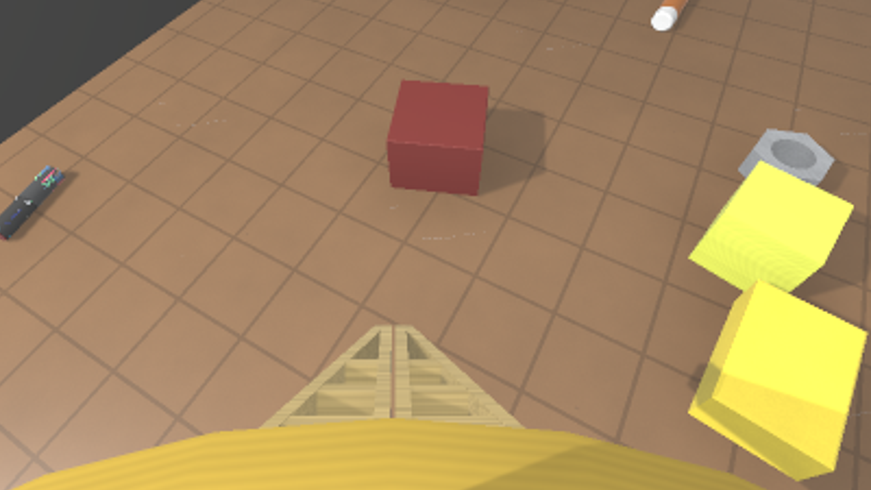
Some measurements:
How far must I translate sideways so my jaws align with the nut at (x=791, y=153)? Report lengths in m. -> 0.209 right
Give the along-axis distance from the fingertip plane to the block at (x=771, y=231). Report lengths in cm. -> 9.4
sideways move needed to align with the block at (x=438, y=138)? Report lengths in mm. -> 21 right
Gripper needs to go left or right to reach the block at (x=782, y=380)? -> right
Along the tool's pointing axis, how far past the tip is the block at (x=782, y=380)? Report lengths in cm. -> 6.6
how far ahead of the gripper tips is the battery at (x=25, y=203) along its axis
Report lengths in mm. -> 163
